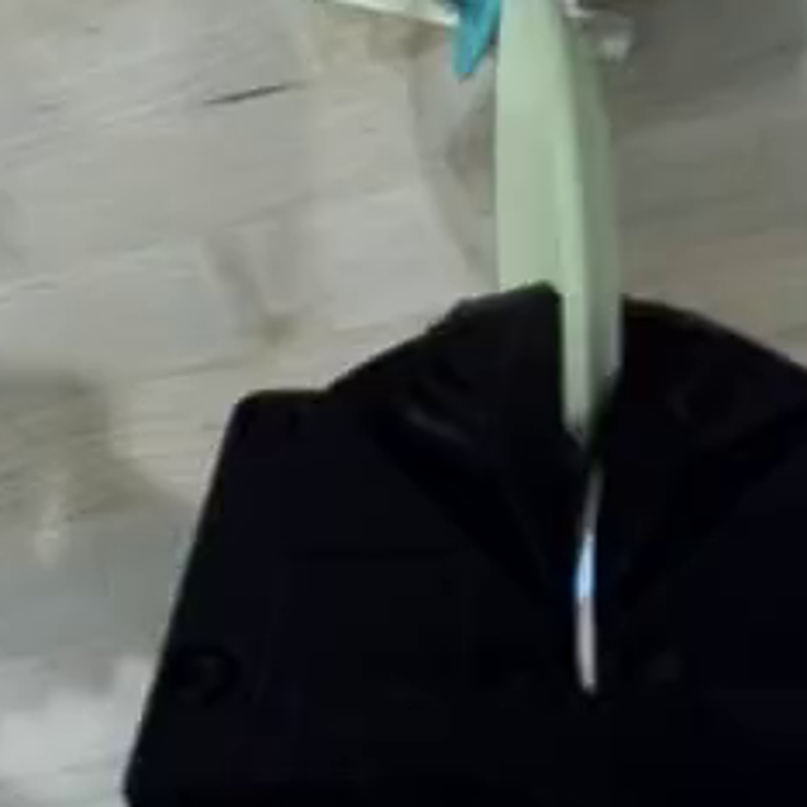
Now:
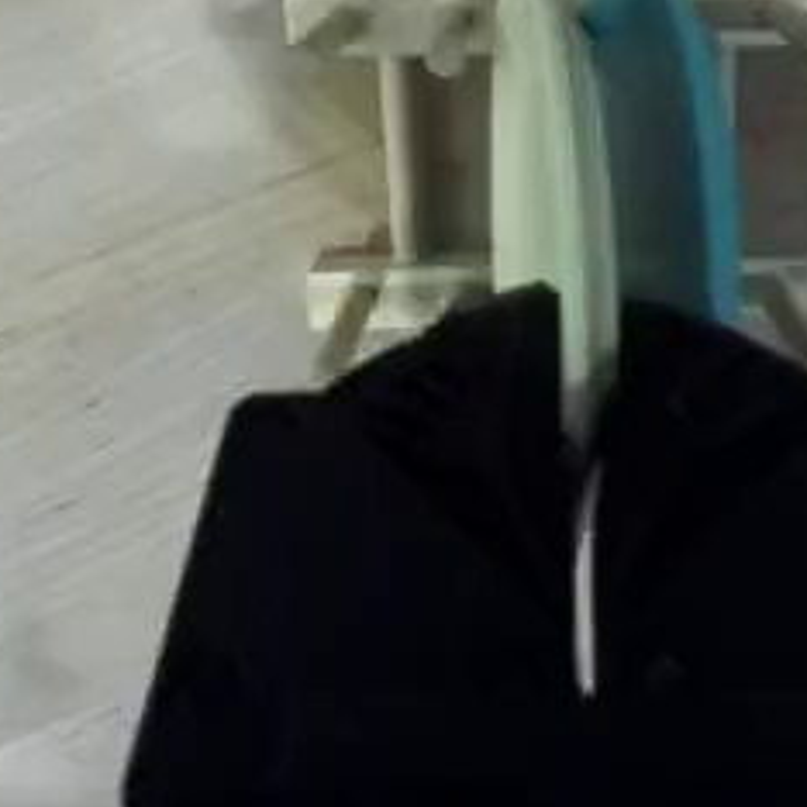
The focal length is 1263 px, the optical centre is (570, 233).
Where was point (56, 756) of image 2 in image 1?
out of view
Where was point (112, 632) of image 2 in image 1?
[56, 218]
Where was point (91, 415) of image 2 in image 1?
[89, 40]
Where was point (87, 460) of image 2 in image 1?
[76, 74]
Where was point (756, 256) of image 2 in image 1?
[597, 25]
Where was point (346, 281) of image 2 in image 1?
out of view
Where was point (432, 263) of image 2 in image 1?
out of view
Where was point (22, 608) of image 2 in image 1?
out of view
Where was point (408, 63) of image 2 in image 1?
out of view
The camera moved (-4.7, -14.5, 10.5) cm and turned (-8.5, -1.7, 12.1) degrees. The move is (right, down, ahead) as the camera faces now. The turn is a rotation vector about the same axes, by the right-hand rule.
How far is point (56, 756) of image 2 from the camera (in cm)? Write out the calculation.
Same point in image 1: out of view, so can't triangulate
Estimated depth ~ 35.9 cm
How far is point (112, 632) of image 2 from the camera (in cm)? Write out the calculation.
Same point in image 1: (56, 218)
Lens distortion: small
With the camera's turn undone = (56, 218) rotated by (8.5, 1.7, -12.1) degrees = (84, 136)
Disparity in y = 136 - 632 = -496 px
Pixels from centre = 136 - 233 = -97 px
Depth = (focal length * move down - pixels from centre * move ahead) / disparity = (1263 * (-14.5) - (-97) * 10.5) / (-496) = (-18313.5 - (-1018.5)) / (-496) = -17295 / (-496) = 34.9 cm
